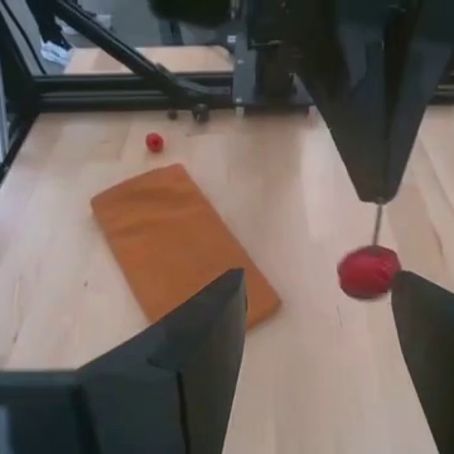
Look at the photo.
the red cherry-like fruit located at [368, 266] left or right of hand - right
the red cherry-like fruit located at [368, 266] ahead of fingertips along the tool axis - 32 millimeters
